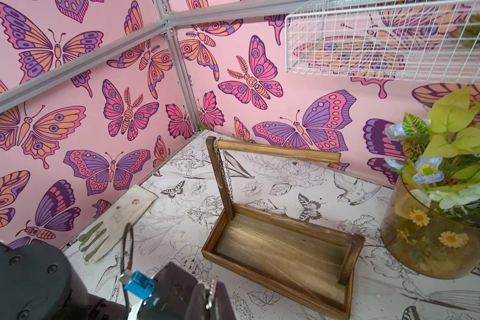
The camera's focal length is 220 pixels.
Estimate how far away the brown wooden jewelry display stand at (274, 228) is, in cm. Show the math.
Physical span: about 32.3 cm
Edge pixels: (217, 221), (364, 240)
Apparent span = sqrt((364 - 217)^2 + (240 - 221)^2) = 148 px
Depth = focal length * physical span / apparent span = 220 * 32.3 / 148 = 48.0 cm
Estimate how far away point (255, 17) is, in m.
0.553
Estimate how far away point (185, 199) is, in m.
0.689
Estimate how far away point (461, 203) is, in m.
0.315
